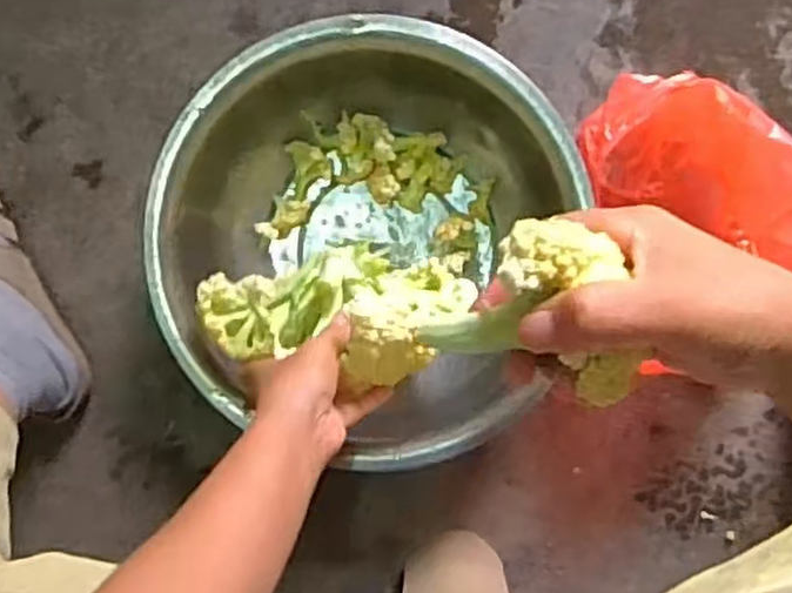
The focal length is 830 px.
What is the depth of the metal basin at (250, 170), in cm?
69.3
